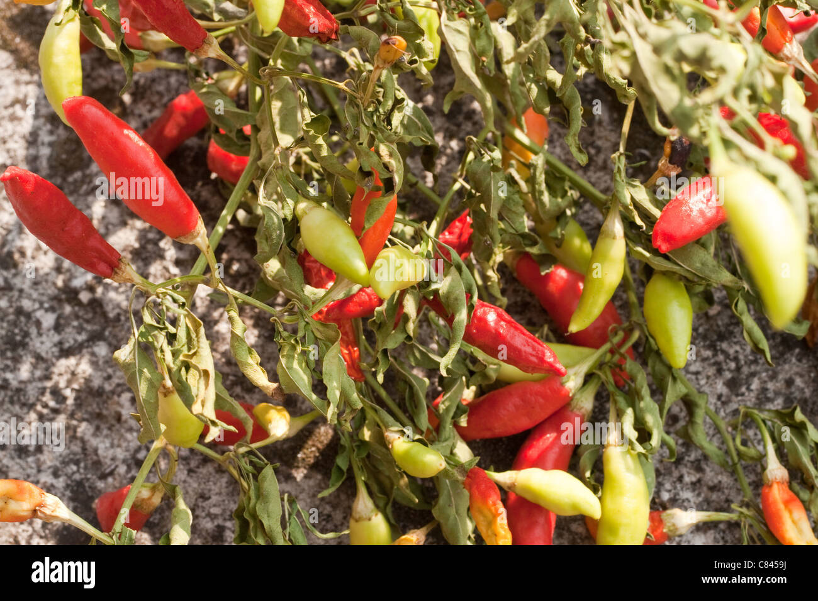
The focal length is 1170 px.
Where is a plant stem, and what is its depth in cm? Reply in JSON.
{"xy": [138, 483], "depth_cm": 35.7}
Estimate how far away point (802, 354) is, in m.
0.448
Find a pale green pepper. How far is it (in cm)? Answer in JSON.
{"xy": [622, 494], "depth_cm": 39.1}
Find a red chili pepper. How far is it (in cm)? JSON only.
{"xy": [547, 457], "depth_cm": 40.9}
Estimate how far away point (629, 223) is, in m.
0.395
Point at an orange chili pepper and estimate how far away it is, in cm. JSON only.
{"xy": [487, 508], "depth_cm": 38.0}
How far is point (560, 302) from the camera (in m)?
0.420
